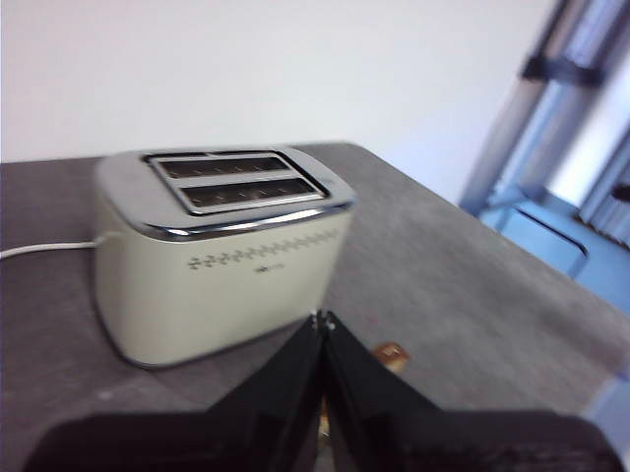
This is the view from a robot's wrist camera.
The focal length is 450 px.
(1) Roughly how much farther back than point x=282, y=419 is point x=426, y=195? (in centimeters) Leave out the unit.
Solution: 93.8
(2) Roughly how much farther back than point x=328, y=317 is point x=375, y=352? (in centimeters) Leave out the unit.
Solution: 25.7
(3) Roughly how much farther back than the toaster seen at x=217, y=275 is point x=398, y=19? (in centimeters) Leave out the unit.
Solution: 66.0
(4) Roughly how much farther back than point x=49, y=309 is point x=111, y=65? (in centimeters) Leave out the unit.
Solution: 23.6
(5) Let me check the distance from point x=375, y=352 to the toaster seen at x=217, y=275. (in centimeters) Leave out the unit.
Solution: 15.6
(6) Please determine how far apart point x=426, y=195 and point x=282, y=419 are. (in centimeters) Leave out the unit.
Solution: 97.6
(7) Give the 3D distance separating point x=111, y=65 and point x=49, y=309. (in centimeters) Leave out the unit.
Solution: 42.6
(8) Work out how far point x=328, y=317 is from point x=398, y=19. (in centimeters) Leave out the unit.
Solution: 108.6
